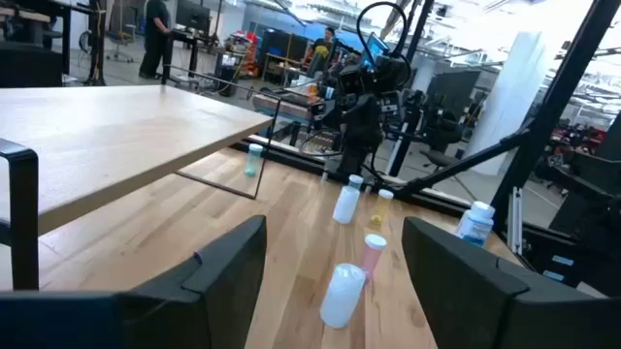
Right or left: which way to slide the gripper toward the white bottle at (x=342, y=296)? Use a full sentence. To grasp the white bottle at (x=342, y=296), the jaws have to slide right.
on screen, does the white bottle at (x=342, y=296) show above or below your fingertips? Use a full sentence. The white bottle at (x=342, y=296) appears below the fingertips in the 2D image.
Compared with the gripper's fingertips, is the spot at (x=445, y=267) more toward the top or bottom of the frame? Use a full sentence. The spot at (x=445, y=267) is nearer the bottom of the frame than the gripper's fingertips.
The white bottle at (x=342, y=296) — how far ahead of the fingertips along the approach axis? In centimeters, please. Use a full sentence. Ignoring sideways offset, the white bottle at (x=342, y=296) is ahead of the fingertips along the approach axis by 15.5 cm.
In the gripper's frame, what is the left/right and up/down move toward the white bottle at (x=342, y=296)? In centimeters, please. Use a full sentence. The in-plane displacement from the gripper axis to the white bottle at (x=342, y=296) amounts to 1.9 cm right and 16.2 cm down.
